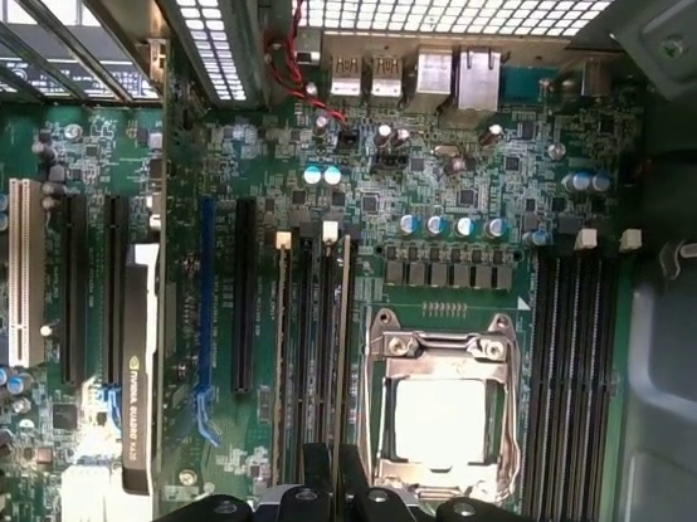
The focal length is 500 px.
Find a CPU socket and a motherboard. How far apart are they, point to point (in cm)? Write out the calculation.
CPU socket: pixel (449, 409), depth: about 23.4 cm
Motherboard: pixel (340, 301), depth: about 23.2 cm
Offset across the image: about 7.3 cm
Depth offset = 23.4 - 23.2 = 0.2 cm
Total distance = sqrt(offset across the image^2 + depth offset^2) = sqrt(7.3^2 + 0.2^2) = 7.3 cm
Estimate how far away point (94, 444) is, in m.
0.24
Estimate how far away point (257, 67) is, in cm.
18.9
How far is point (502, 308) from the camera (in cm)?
23.8
